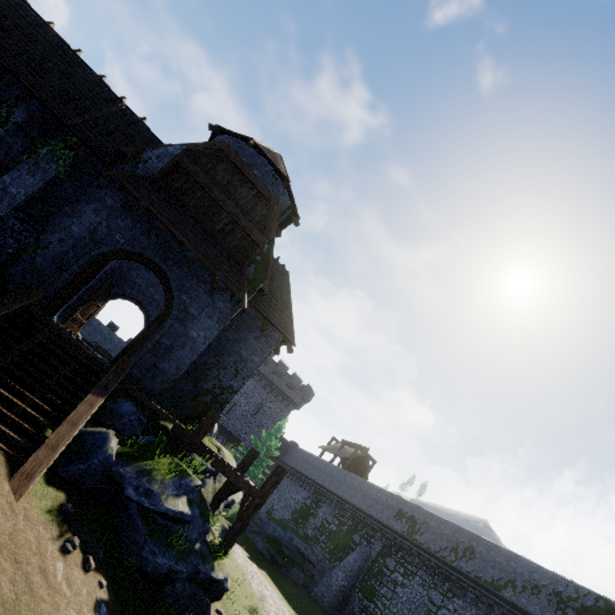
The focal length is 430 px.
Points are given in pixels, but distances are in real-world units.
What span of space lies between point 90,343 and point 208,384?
3597 cm

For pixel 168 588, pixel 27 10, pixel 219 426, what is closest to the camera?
pixel 168 588

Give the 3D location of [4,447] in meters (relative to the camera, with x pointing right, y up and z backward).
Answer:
(-5.64, -2.63, -7.85)

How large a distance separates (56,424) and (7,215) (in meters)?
10.1

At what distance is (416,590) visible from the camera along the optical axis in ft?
89.2

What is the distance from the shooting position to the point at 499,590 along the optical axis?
75.3 ft

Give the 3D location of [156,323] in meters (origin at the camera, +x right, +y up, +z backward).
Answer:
(-5.39, -0.63, -15.40)

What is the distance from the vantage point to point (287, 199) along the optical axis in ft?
73.4

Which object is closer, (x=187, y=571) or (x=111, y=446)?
(x=111, y=446)

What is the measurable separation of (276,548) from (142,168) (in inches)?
1191

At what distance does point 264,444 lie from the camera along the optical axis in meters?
43.2

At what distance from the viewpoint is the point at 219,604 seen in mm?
14517

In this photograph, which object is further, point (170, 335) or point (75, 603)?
point (170, 335)

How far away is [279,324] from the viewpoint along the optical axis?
1996 centimetres

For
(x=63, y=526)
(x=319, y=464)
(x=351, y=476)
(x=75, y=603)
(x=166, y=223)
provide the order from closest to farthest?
(x=75, y=603) < (x=63, y=526) < (x=166, y=223) < (x=351, y=476) < (x=319, y=464)

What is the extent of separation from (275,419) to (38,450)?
46.6 metres

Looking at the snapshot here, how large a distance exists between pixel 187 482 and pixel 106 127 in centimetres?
1508

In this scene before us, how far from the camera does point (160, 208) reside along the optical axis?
1524 cm

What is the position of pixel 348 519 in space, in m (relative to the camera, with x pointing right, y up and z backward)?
(3.79, -19.50, -37.40)

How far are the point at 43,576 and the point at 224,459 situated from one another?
9.71 m

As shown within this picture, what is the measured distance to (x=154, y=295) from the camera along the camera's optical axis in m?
26.3

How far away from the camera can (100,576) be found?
8484 mm

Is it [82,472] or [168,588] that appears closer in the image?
[82,472]
